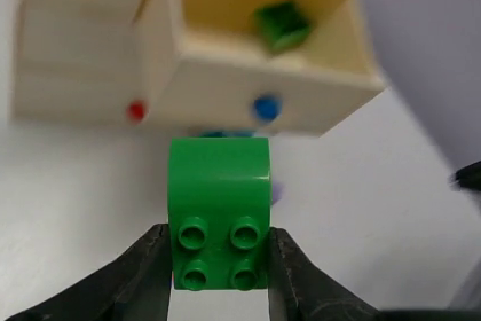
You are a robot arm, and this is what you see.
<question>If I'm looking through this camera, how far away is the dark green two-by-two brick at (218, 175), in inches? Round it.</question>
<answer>6</answer>
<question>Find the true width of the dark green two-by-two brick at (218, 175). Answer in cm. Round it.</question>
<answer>3</answer>
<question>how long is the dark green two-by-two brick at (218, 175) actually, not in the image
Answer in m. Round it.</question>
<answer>0.05</answer>
